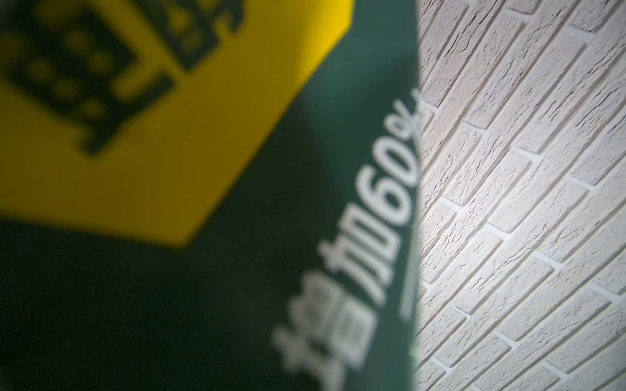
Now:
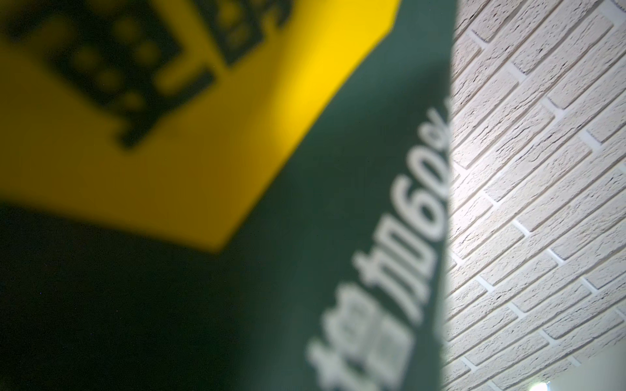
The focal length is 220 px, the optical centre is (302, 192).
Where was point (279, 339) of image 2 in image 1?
moved
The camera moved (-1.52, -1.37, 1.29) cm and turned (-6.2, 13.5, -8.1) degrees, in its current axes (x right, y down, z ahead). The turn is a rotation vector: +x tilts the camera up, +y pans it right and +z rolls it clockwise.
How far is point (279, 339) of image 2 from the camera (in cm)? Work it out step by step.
Same point in image 1: it moved, so can't triangulate
Depth ≈ 4.7 cm
